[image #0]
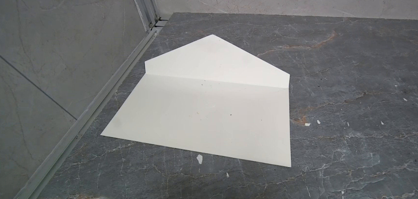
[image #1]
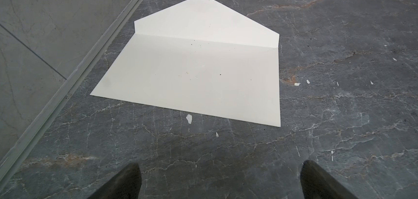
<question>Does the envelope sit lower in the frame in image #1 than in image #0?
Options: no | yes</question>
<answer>no</answer>
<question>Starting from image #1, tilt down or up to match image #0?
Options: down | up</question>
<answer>up</answer>
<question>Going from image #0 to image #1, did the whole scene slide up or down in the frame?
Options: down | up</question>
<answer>up</answer>
